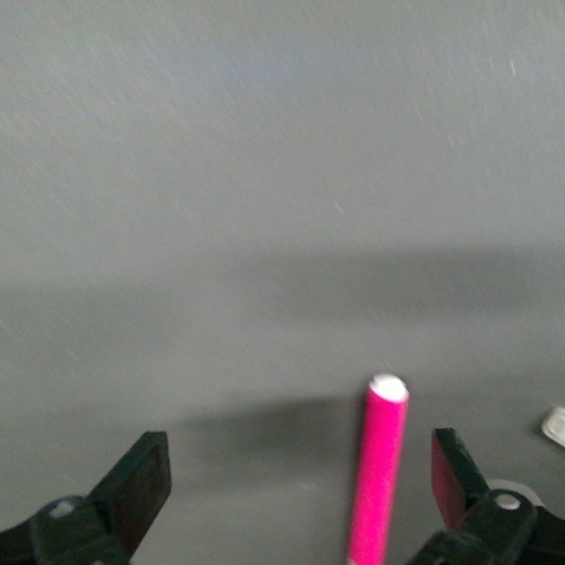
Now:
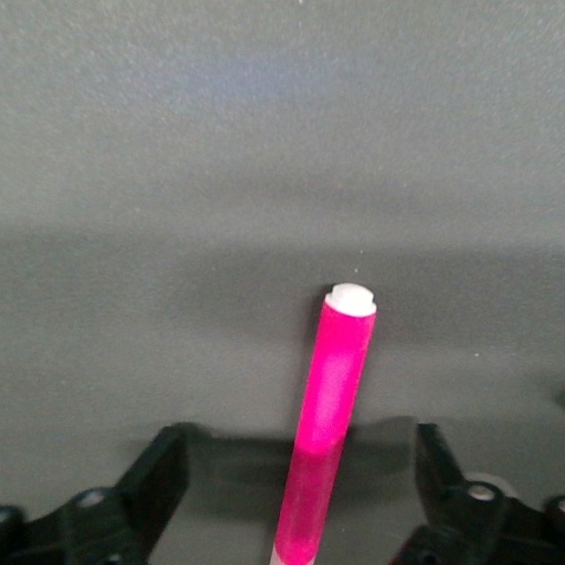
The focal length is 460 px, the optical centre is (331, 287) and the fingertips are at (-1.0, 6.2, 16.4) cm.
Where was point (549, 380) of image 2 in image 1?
[524, 417]
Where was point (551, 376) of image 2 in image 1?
[525, 414]
